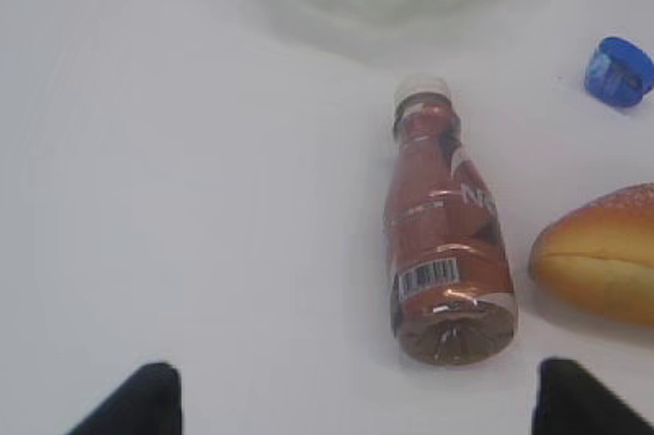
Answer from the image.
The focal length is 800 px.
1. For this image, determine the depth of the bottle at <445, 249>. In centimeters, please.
35.8cm
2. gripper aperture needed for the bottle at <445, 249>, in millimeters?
55mm
